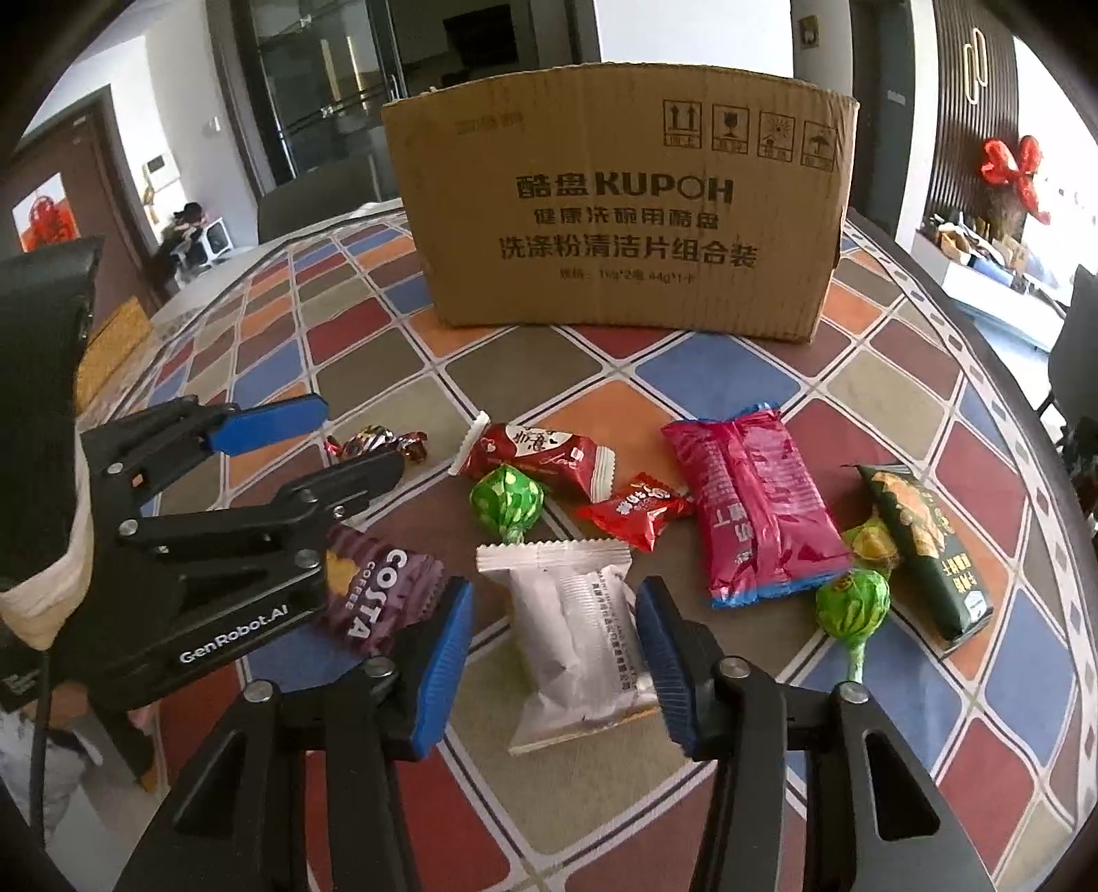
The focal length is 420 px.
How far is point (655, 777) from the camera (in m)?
0.098
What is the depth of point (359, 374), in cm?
24.2
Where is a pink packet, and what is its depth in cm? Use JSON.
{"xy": [755, 508], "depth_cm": 13.1}
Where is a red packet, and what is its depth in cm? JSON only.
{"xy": [536, 452], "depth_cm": 15.6}
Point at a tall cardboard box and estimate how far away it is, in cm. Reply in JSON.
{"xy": [617, 205], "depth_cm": 17.0}
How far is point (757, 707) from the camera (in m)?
0.061
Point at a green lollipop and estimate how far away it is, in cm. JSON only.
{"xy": [508, 500], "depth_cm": 14.1}
